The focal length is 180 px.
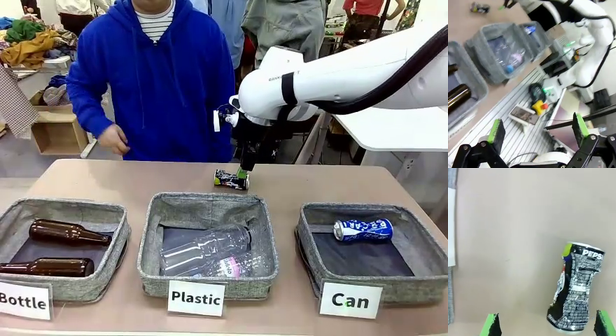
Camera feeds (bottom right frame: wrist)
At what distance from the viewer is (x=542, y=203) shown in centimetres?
23.9

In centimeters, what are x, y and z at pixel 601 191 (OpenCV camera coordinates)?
(9.9, -8.9, 23.6)

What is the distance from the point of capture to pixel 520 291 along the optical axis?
24.5 centimetres

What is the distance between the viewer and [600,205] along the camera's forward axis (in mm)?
237

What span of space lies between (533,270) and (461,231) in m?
0.12

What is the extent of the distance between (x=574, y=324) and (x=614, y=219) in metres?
0.16

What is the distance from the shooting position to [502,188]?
0.24 metres

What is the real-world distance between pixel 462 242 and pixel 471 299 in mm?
82

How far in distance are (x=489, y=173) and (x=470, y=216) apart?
6.7 cm

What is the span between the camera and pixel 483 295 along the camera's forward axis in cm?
24.6

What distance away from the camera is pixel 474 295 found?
24.6cm

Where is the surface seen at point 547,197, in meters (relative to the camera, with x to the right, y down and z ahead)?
(0.020, -0.074, 0.238)

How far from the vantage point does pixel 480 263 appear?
0.799 ft

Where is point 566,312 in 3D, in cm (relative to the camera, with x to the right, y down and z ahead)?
(4.0, 7.0, 19.8)

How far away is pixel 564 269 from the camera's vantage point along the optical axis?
0.22 metres

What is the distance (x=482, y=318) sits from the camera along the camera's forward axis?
247 mm

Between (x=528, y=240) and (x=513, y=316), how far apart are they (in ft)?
0.37

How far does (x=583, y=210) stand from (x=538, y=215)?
0.205ft
